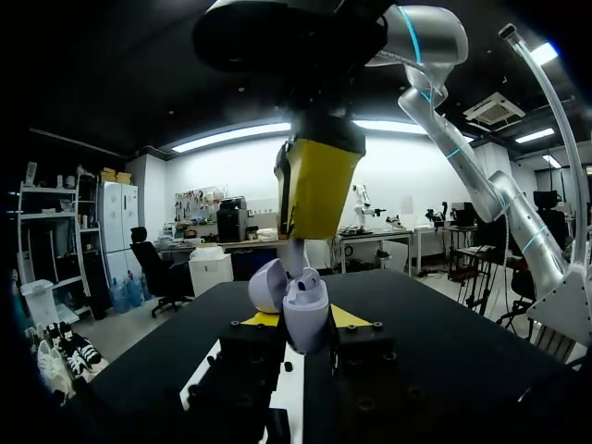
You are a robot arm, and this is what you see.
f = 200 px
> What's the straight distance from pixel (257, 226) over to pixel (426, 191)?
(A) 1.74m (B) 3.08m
(B)
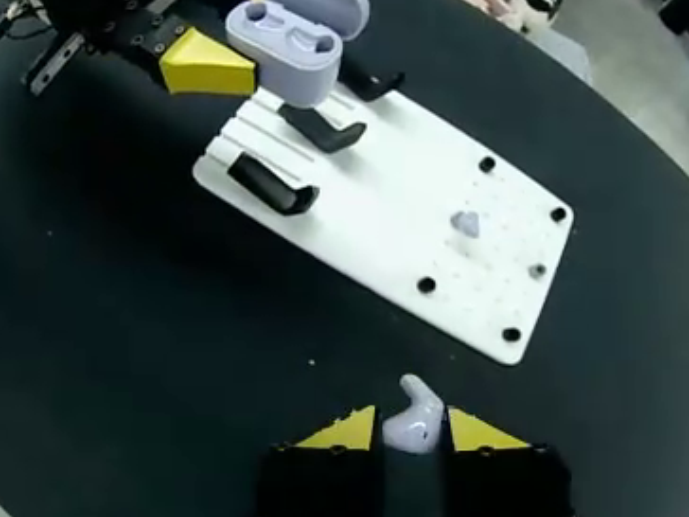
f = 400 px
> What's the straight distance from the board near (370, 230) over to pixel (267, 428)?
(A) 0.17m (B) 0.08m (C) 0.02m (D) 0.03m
(A)
